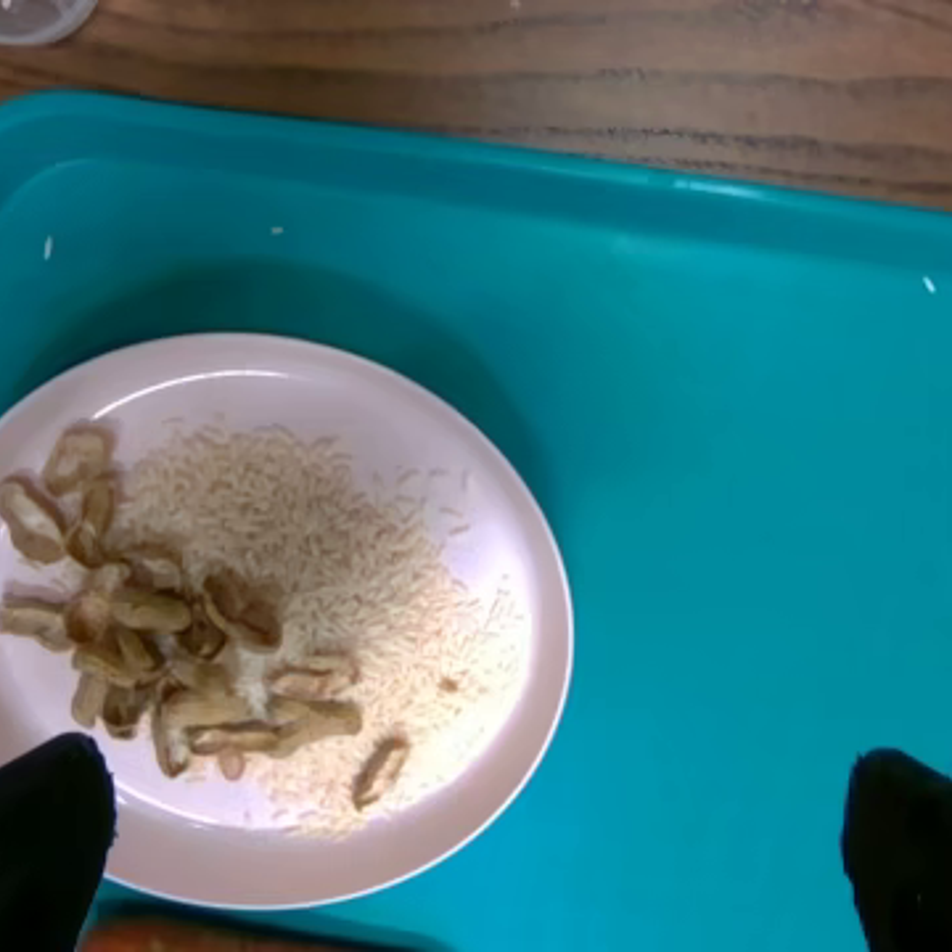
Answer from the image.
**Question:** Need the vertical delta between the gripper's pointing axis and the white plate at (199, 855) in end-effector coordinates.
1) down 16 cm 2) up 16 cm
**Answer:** 1

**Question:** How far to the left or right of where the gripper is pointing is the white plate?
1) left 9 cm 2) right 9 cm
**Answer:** 1

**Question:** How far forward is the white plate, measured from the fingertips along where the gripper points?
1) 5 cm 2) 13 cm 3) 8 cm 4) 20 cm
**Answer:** 2

